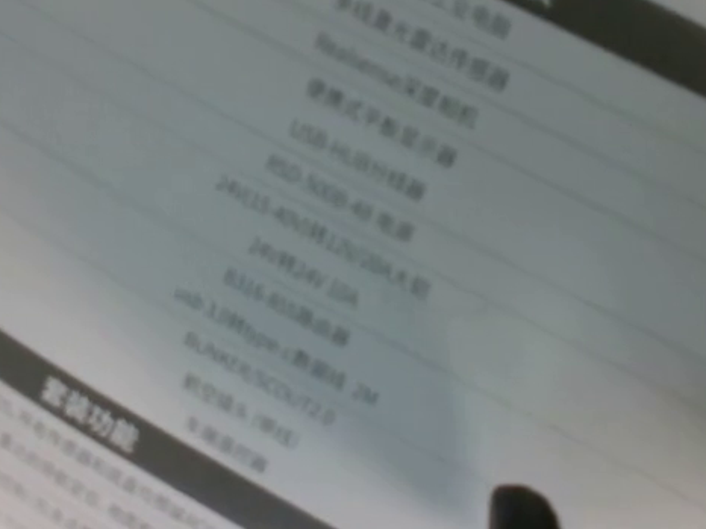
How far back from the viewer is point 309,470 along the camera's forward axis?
14.0 cm

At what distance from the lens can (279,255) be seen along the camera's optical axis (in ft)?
0.458

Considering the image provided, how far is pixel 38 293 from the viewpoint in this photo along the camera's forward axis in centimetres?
15.5

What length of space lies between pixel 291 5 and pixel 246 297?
0.144 ft

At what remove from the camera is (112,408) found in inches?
5.95

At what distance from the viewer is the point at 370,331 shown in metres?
0.136

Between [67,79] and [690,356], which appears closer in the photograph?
[690,356]

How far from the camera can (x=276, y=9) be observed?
0.452 ft

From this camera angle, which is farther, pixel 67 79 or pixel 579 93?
pixel 67 79

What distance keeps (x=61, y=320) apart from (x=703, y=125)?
0.339 ft

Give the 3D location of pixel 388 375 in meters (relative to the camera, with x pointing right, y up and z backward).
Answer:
(0.005, -0.016, -0.135)

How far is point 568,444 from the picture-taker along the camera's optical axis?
5.04 inches

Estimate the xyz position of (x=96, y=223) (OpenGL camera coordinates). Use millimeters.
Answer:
(-42, 7, -151)

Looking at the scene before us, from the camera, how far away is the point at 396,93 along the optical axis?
133mm

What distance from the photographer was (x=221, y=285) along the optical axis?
0.143 metres

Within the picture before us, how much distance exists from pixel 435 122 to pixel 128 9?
5.3 cm

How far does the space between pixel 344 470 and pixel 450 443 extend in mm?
17

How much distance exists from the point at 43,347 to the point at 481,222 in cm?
7.7

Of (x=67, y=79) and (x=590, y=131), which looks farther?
(x=67, y=79)

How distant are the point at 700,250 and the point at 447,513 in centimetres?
5.1

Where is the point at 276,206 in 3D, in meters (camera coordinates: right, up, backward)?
(-0.012, 0.009, -0.139)
